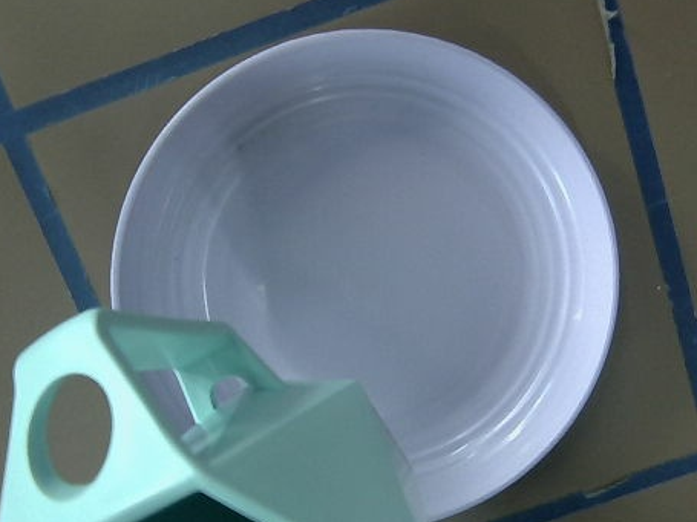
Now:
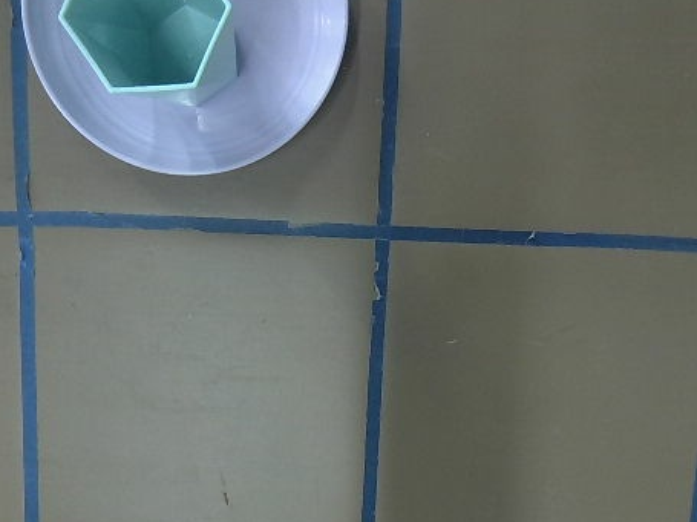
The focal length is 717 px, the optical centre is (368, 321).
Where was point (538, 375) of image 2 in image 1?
out of view
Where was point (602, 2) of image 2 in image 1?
out of view
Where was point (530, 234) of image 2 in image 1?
out of view
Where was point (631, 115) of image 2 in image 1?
out of view
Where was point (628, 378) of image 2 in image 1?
out of view
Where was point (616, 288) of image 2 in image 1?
out of view
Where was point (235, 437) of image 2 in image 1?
out of view
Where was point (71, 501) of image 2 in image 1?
out of view
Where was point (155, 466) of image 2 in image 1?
out of view
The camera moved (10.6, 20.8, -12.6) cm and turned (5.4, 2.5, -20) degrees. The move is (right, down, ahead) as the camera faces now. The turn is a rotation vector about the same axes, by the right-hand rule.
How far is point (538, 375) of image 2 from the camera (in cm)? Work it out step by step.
Match in image 1: out of view, so can't triangulate
Depth ~ 51.2 cm
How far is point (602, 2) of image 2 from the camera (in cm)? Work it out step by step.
Match in image 1: out of view, so can't triangulate
Depth ~ 45.6 cm
